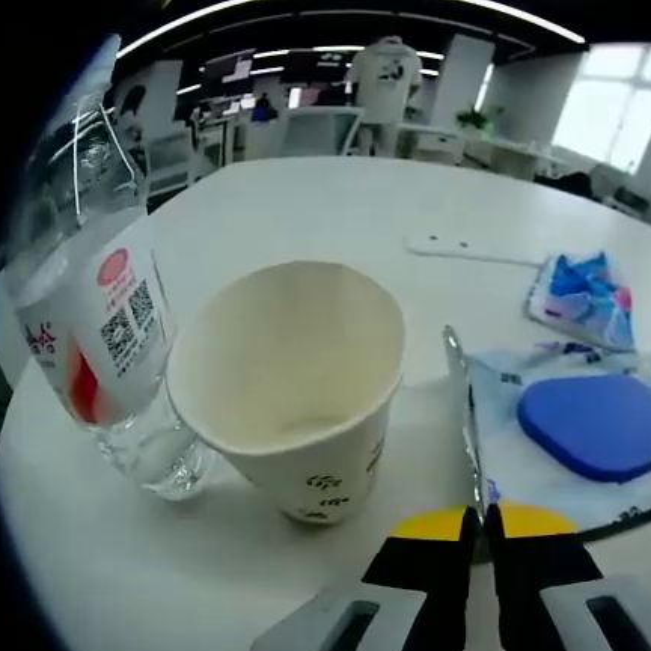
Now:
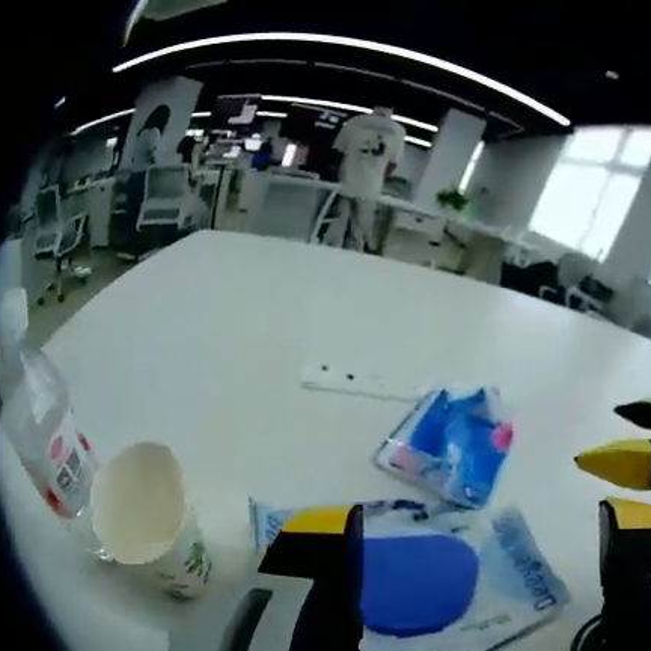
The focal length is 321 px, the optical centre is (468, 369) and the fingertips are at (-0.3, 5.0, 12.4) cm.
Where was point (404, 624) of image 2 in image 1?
[623, 465]
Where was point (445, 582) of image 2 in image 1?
[640, 419]
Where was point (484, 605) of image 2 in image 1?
out of view
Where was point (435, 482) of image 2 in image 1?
[593, 328]
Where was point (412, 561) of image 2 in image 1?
[603, 403]
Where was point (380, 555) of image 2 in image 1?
[572, 397]
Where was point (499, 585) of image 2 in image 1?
out of view
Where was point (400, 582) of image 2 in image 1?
[600, 425]
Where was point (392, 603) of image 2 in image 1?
[602, 446]
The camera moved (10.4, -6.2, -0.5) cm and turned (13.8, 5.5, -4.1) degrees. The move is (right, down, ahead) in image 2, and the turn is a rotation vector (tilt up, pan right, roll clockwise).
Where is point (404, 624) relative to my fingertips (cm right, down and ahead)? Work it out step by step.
Match in image 1: (623, 465)
Lens distortion: too large to triangulate
Estimated depth ≈ 14.7 cm
Right of the camera ≈ -3.9 cm
Down from the camera ≈ 15.6 cm
From the fingertips = (right, down, depth) − fingertips = (-3.9, 15.6, 14.7) − (-0.3, 5.0, 12.4) = (-3.6, 10.6, 2.3) cm
Between the fingers? no
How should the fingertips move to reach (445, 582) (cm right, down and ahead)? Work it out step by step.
Match in image 1: (640, 419)
Lens distortion: too large to triangulate
Estimated depth ≈ 18.3 cm
Right of the camera ≈ -1.6 cm
Down from the camera ≈ 14.5 cm
From the fingertips = (right, down, depth) − fingertips = (-1.6, 14.5, 18.3) − (-0.3, 5.0, 12.4) = (-1.3, 9.5, 5.9) cm
Between the fingers? no
